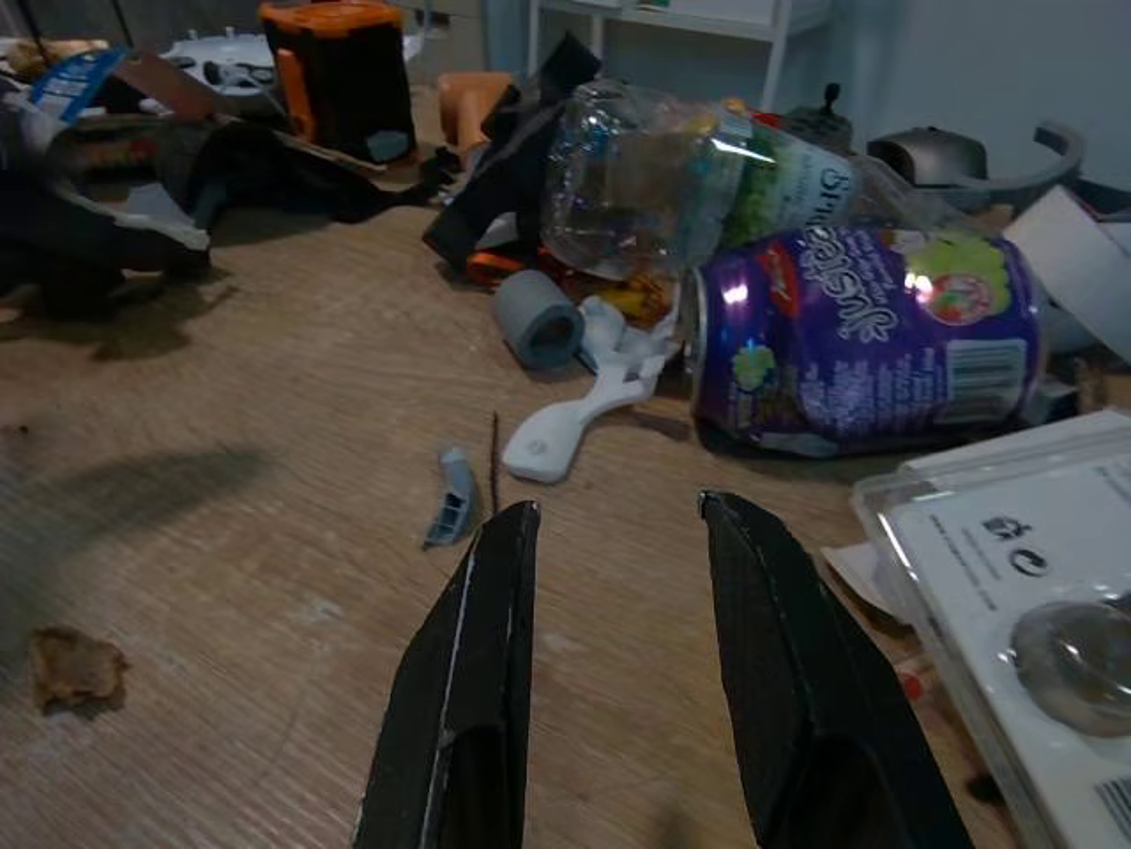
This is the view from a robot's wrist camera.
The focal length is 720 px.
Q: Determine the physical width of the can @ 861,336. Report lengths in inches.
A: about 4.0 inches
